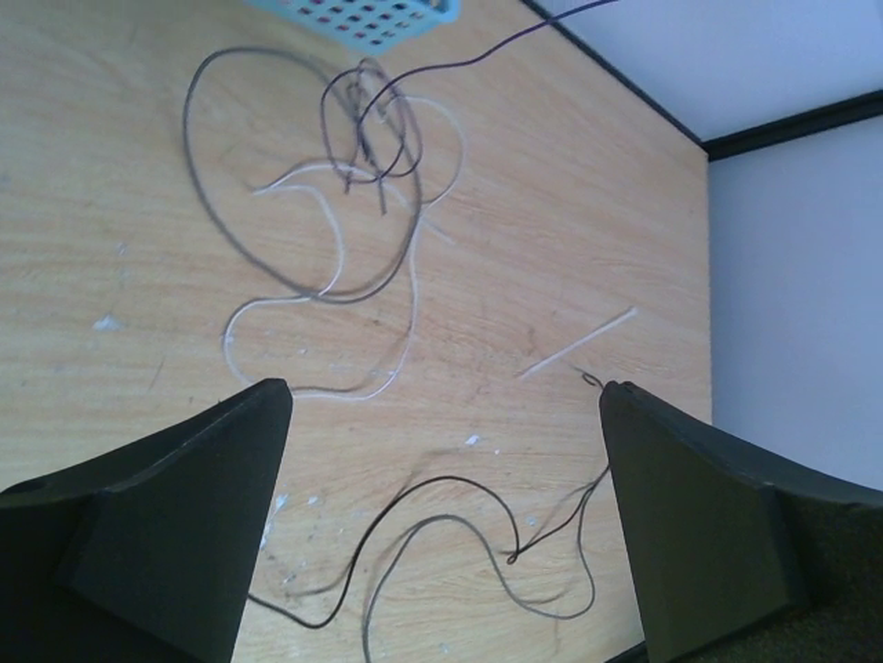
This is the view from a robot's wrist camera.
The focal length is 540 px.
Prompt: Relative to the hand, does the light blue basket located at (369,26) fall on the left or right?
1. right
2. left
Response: 2. left

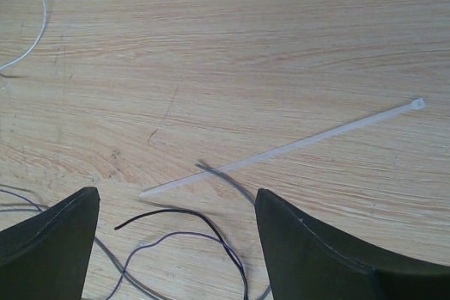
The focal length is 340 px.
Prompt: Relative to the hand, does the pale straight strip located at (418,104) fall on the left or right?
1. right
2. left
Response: 1. right

